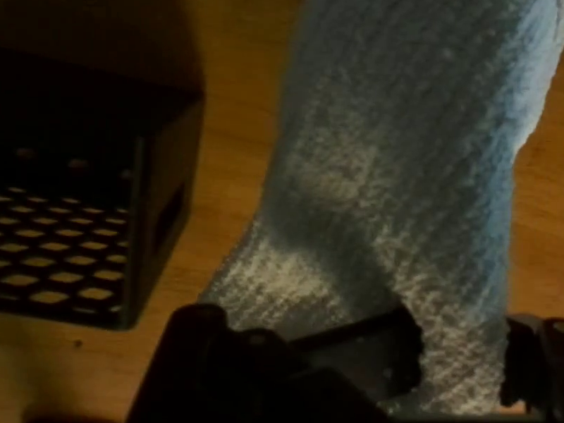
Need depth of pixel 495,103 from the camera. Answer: 13.1 centimetres
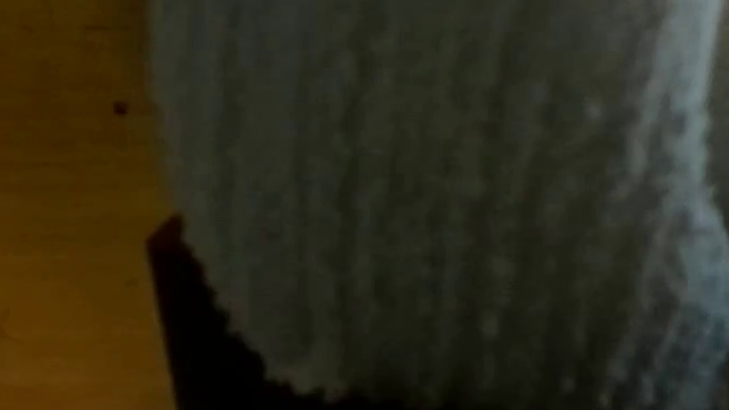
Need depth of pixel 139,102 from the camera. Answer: 25.1 centimetres
